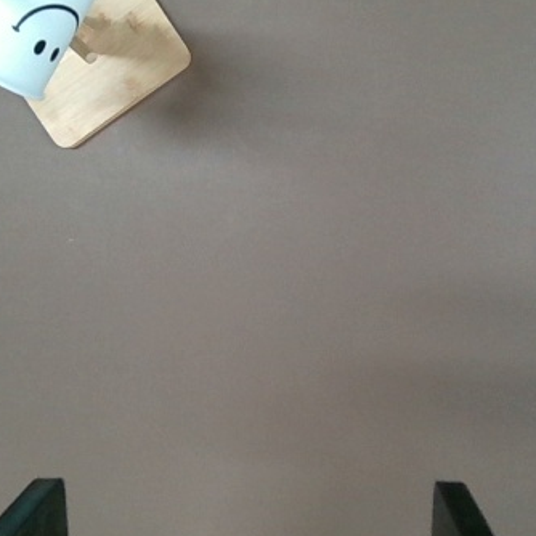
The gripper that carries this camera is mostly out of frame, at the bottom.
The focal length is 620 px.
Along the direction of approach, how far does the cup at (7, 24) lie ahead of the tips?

188 millimetres

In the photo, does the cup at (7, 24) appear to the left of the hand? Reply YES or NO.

YES

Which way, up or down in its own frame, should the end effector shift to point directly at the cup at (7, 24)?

up

